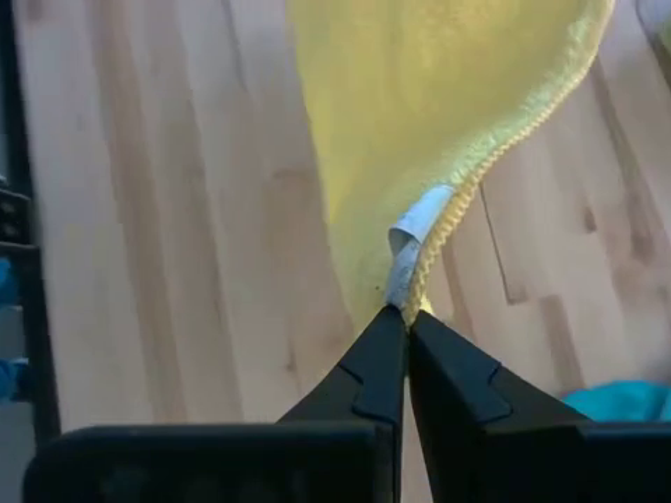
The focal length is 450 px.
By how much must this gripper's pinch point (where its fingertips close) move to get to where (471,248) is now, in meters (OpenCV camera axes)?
(0.092, -0.021, 0.253)

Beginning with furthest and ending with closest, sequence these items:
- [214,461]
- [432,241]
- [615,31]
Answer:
[615,31] > [432,241] > [214,461]

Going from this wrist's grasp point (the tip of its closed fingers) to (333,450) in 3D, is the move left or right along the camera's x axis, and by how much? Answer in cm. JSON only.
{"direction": "left", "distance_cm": 2.0}

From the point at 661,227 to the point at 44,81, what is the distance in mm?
536

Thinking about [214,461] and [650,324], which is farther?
[650,324]

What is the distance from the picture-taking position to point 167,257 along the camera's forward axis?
0.38 metres

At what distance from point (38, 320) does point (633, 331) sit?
18.70 inches

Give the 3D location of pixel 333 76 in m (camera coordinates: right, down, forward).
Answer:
(0.000, -0.053, 0.137)

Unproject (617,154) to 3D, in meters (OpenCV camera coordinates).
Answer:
(0.238, -0.082, 0.362)

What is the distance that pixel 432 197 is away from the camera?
11.2 cm

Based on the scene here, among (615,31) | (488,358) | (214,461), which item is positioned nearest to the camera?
(214,461)

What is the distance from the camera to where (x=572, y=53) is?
4.90 inches

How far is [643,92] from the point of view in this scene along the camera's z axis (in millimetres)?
367

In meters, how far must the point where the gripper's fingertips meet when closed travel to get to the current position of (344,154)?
0.06

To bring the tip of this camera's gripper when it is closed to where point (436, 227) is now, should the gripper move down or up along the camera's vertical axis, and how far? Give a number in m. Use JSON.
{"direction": "up", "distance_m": 0.024}

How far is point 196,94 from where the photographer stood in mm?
394

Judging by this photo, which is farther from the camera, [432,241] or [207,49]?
[207,49]

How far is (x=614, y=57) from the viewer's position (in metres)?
0.37

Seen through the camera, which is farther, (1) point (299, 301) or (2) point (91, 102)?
(2) point (91, 102)

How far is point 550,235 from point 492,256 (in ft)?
0.17

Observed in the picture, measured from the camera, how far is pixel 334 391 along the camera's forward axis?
0.216 feet

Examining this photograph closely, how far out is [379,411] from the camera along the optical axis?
0.199 ft

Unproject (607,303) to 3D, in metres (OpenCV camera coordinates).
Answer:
(0.220, 0.042, 0.346)

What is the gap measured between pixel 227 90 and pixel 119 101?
9.2cm

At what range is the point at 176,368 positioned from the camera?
1.185 ft

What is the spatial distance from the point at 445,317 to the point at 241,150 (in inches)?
8.55

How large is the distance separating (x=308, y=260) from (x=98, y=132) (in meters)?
0.21
